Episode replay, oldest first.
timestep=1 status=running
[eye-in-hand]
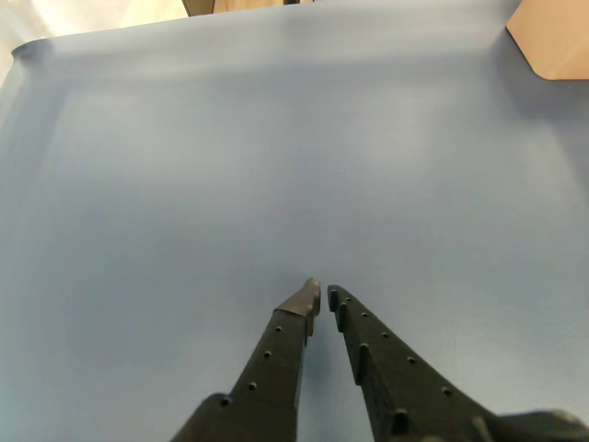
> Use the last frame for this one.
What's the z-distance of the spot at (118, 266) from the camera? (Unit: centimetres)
About 15.4 cm
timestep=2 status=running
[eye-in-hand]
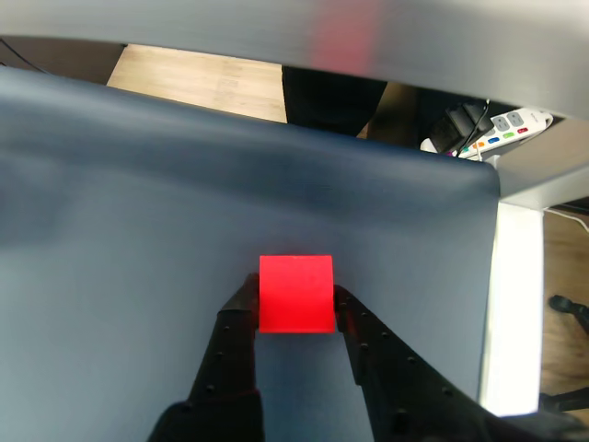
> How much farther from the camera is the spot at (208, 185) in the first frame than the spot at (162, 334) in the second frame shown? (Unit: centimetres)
2.5 cm
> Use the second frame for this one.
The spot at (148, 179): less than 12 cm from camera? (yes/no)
No
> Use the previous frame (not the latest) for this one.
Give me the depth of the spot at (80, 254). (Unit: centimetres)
About 15.9 cm
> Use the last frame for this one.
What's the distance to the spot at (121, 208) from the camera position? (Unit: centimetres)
About 15.5 cm
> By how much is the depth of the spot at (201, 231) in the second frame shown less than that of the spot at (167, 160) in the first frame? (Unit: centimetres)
2.6 cm
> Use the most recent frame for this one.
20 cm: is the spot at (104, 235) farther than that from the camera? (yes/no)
No
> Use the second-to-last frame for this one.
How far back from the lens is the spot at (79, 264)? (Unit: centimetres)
About 15.7 cm
